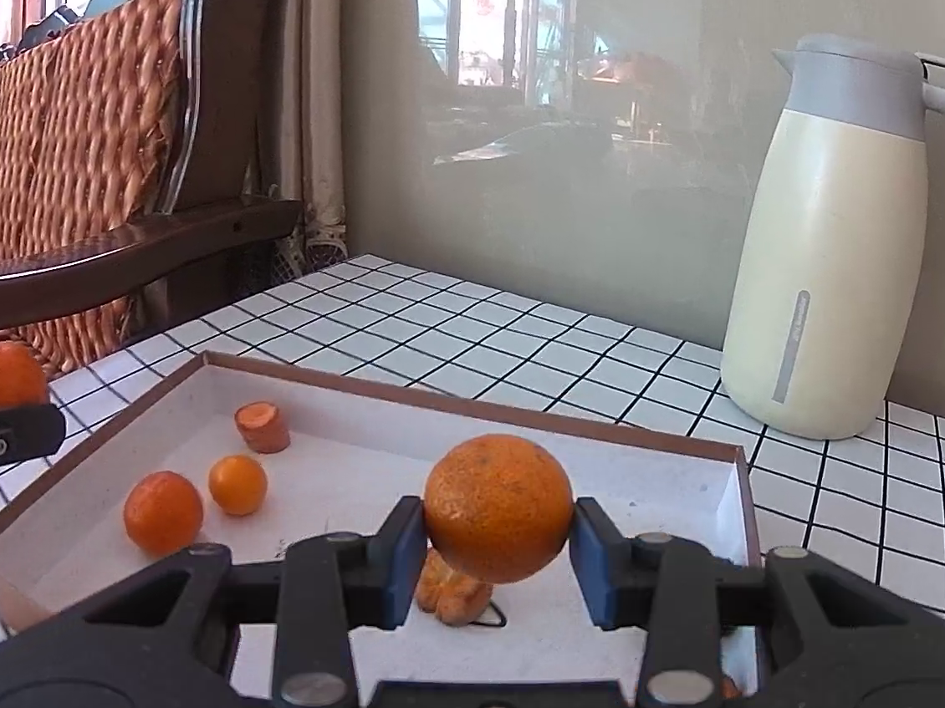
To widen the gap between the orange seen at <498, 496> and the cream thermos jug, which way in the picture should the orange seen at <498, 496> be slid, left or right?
left
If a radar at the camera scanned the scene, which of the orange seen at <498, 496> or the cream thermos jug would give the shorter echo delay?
the orange
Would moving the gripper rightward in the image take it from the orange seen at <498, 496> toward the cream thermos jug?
yes
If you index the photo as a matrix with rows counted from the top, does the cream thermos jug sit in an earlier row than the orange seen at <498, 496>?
yes
